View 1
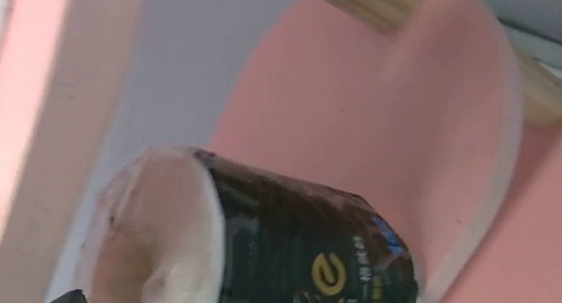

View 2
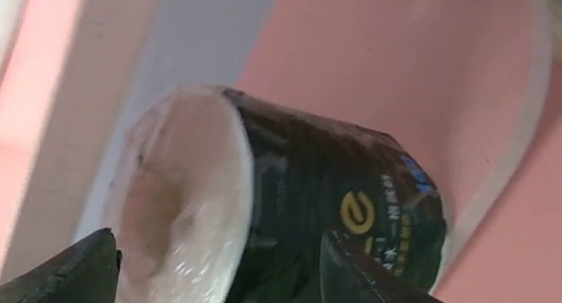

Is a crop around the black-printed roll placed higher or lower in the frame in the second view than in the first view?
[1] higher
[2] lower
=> 1
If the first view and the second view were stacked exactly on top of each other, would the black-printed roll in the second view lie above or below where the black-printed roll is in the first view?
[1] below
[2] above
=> 2
